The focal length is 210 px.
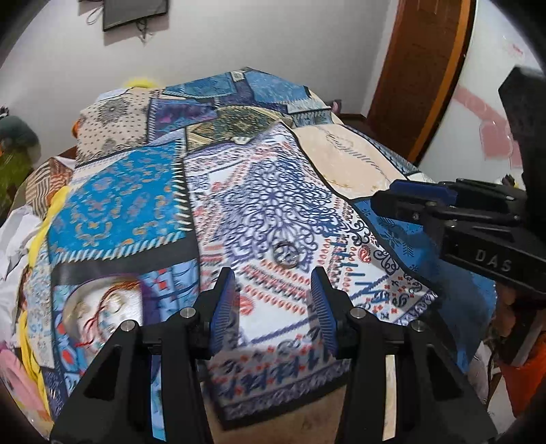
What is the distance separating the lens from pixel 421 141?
93.7cm

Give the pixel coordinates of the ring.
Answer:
(285,253)

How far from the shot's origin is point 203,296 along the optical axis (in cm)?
9.0

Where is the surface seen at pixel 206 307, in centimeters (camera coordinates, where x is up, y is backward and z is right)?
(-3.8, -8.3, -2.9)

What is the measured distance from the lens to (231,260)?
0.15 m

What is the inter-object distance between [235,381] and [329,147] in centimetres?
32.6

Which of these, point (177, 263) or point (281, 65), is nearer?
point (177, 263)

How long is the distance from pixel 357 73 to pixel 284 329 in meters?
2.18

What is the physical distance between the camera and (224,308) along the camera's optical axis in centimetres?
9.0

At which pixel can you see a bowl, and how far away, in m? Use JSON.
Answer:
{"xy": [102, 303], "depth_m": 0.127}

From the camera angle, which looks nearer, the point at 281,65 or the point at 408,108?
the point at 281,65

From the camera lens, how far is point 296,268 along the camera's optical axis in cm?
15.6

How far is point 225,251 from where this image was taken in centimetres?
15.9

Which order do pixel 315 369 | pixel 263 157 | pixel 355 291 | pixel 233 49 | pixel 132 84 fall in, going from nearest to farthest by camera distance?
pixel 315 369 → pixel 355 291 → pixel 263 157 → pixel 132 84 → pixel 233 49

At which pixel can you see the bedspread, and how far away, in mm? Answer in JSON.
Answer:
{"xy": [273, 191], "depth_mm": 195}

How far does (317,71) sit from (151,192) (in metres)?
1.75

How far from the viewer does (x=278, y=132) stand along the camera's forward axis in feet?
0.91

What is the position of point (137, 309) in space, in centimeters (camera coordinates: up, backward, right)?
(-7.2, -13.2, -11.1)

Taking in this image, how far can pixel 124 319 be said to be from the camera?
0.409 feet

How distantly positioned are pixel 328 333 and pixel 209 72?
4.970ft
